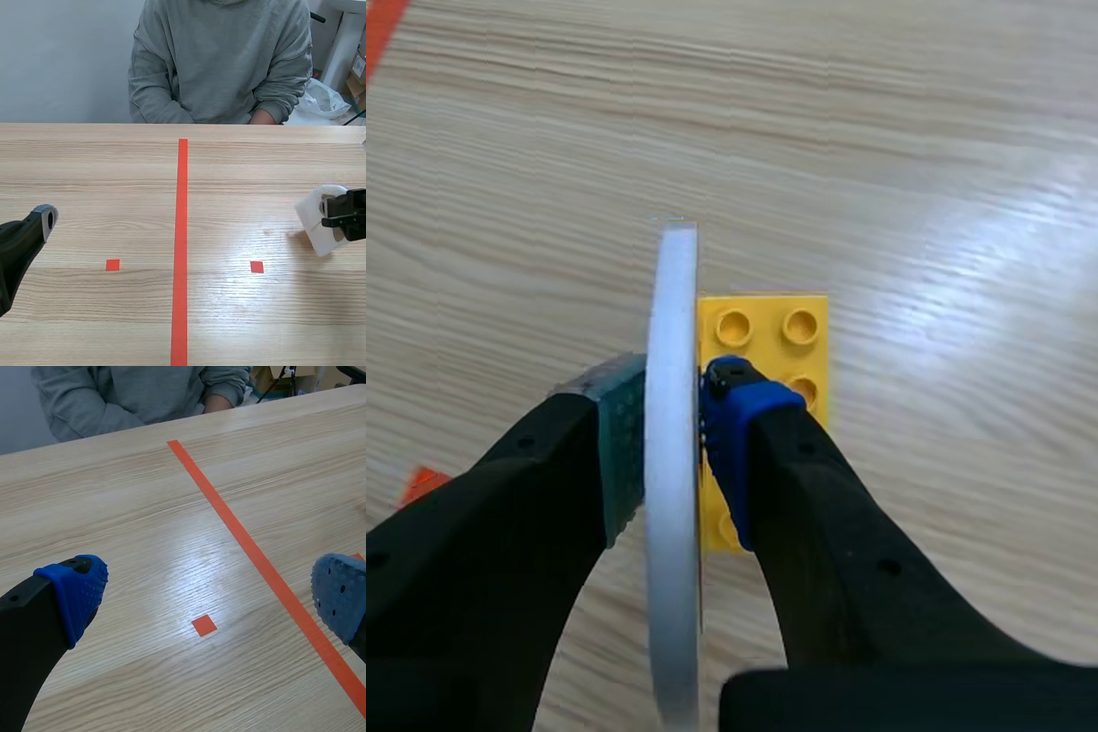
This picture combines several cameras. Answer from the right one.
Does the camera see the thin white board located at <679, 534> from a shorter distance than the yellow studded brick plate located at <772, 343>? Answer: Yes
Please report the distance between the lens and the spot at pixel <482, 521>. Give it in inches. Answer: 2.8
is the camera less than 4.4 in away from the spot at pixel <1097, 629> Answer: No
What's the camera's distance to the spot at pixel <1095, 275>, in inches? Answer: 7.3
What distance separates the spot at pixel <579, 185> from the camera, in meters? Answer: 0.226
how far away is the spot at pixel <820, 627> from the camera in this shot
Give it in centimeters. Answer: 6.9
